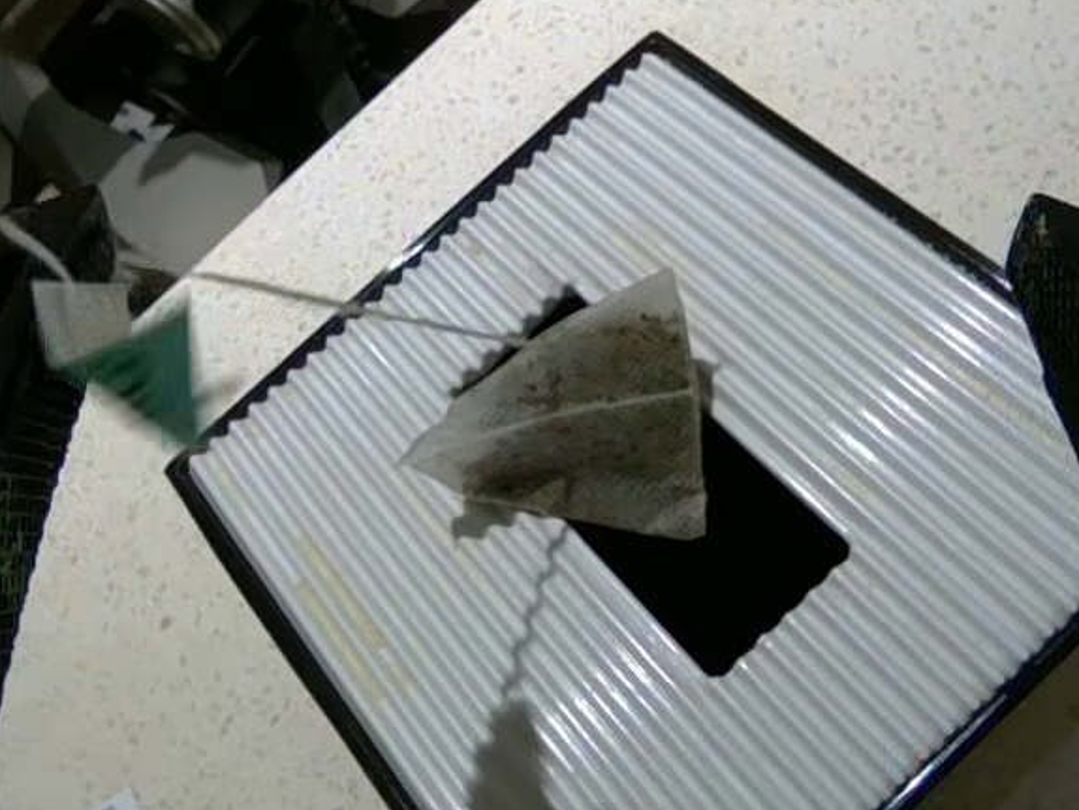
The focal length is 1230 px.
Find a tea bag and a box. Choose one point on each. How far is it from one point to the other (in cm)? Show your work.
Tea bag: at (594, 416), depth: about 20.4 cm
Box: at (895, 388), depth: about 19.9 cm
Gap across the image: about 4.9 cm
Depth gap = 20.4 - 19.9 = 0.5 cm
Distance = sqrt(gap across the image^2 + depth gap^2) = sqrt(4.9^2 + 0.5^2) = 4.9 cm
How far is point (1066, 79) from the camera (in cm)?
37.9
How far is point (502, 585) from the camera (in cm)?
20.4
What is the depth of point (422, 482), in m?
0.22
